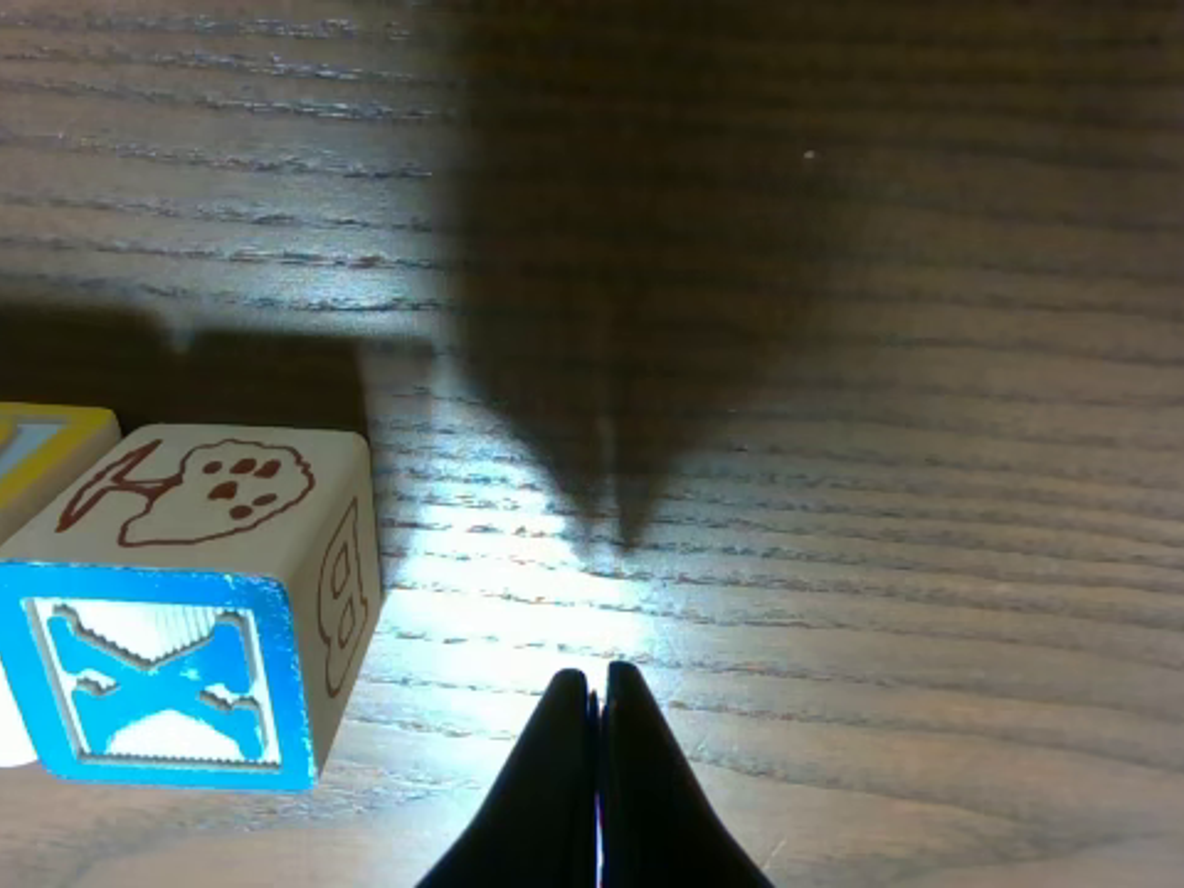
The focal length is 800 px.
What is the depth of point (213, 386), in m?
0.098
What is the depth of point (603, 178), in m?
0.087
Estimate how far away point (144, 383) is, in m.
0.098
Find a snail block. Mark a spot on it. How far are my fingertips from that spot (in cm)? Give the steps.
Where the fingertips would meet: at (580, 734), depth ≈ 9.5 cm
Snail block: at (181, 590), depth ≈ 7.6 cm
Forward = object depth − fingertip depth = 7.6 − 9.5 = -1.9 cm
Right of the fingertips ≈ -3.8 cm
Down from the fingertips ≈ -2.1 cm
Straight-line distance = √(forward² + right² + down²) = √((-1.9)² + (-3.8)² + (-2.1)²) = 4.7 cm
